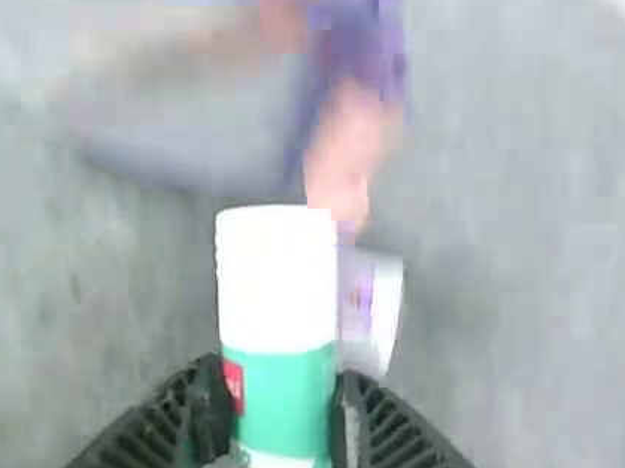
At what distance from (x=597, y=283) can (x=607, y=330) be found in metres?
0.025

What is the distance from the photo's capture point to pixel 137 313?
291mm

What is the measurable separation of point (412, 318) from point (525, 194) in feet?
0.339

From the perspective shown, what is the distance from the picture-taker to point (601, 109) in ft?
1.324

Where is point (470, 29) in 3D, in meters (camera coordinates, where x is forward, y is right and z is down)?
(0.417, 0.097, -0.125)

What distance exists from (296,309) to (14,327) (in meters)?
0.201

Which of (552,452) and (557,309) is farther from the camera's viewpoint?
(557,309)

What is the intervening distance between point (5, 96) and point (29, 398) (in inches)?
6.02

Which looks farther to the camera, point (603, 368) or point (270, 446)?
point (603, 368)

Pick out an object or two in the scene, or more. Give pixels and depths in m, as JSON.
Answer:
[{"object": "glue stick", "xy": [273, 358], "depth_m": 0.120}]

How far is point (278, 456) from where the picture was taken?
122mm

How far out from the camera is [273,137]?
0.349m

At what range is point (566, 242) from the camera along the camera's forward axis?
0.351 m

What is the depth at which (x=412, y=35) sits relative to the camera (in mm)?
405

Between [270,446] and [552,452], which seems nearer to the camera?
[270,446]

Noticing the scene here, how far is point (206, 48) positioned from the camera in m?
0.371

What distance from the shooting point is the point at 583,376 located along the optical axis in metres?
0.313

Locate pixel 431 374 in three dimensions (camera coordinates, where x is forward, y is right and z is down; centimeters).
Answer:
(30.0, 5.4, 6.4)
